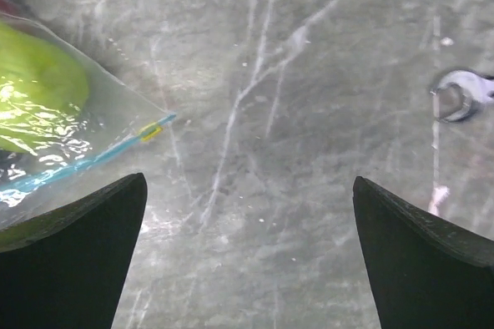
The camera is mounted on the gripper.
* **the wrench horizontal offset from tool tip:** right: 7.2 inches
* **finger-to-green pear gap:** 5.8 inches
